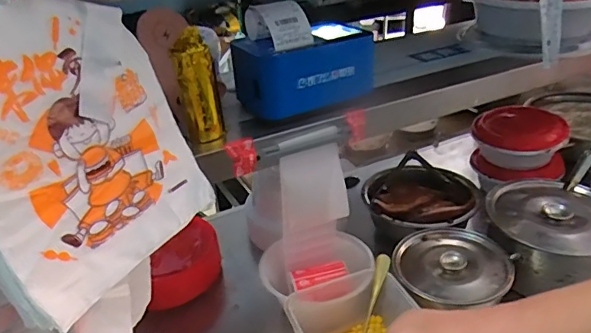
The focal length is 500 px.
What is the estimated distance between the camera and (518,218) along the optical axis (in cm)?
75.8

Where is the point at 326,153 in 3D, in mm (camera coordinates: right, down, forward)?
(41, -18, 657)

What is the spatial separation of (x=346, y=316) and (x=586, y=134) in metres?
0.732

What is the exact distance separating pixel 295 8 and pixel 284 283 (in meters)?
0.404

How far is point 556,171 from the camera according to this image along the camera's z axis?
0.967 meters

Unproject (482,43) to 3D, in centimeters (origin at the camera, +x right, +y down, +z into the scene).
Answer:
(34.4, -22.5, 91.1)

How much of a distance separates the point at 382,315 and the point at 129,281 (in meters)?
0.341

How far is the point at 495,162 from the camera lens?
3.125ft

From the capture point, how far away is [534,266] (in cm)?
70.9

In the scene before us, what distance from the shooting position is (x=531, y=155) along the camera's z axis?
2.947 feet

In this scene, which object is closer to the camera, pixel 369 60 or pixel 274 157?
pixel 274 157

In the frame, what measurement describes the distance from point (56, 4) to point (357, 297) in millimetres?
508

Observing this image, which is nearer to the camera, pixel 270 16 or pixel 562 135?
pixel 270 16

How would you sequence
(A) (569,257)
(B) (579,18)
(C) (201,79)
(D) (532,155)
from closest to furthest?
(C) (201,79) < (A) (569,257) < (B) (579,18) < (D) (532,155)

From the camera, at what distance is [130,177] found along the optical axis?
497 millimetres

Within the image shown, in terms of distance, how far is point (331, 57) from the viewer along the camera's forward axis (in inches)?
25.54

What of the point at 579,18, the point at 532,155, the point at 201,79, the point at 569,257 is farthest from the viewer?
the point at 532,155

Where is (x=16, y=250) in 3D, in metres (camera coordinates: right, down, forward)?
(-0.220, 0.066, 0.391)

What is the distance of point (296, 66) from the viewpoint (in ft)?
2.067

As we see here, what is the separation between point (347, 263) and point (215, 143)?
0.289 m

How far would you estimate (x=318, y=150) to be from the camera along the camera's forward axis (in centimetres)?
65.2

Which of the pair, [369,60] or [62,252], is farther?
[369,60]

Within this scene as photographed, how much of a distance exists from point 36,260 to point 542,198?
0.713 meters
